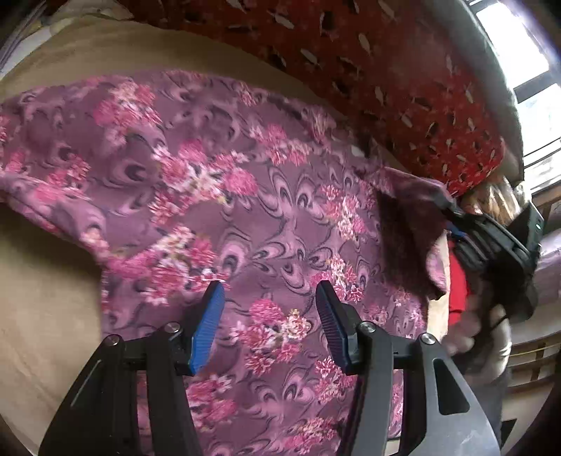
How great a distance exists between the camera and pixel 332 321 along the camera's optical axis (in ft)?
0.279

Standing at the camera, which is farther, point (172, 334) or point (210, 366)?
point (210, 366)

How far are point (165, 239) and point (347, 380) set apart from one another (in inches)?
7.82

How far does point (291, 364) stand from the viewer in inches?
5.27

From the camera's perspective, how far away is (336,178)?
0.204 m

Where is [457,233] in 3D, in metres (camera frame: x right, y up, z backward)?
(0.199, -0.005, -0.168)

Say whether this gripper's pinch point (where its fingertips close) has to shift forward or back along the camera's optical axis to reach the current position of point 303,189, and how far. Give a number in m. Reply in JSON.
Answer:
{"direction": "forward", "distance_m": 0.044}

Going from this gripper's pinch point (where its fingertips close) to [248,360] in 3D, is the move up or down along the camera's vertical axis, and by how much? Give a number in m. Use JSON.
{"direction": "down", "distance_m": 0.049}

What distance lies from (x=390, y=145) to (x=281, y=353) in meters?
0.454

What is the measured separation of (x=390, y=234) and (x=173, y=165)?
250mm

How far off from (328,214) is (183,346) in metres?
0.154

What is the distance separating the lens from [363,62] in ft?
0.827

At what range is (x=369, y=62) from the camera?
0.249 meters

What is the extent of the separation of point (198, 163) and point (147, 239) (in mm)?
60

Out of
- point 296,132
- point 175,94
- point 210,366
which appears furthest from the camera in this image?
point 296,132

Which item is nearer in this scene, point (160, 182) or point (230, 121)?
point (160, 182)

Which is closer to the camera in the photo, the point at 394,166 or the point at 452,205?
the point at 452,205

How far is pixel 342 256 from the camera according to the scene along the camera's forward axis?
18.3 cm

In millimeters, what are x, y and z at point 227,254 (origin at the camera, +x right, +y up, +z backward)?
(-27, -16, -129)

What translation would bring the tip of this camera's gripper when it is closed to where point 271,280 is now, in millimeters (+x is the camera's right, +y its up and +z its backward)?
(0, 1, -9)

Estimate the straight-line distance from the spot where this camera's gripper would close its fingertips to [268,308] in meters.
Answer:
0.017

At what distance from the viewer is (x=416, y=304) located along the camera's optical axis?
0.258 metres

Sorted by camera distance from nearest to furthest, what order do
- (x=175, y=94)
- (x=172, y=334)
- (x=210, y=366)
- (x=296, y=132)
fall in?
1. (x=172, y=334)
2. (x=210, y=366)
3. (x=175, y=94)
4. (x=296, y=132)

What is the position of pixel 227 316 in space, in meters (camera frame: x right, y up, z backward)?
(-0.026, -0.052, -0.119)

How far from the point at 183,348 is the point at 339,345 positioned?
0.058m

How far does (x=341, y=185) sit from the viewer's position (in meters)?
0.206

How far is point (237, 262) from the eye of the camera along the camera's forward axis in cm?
13.0
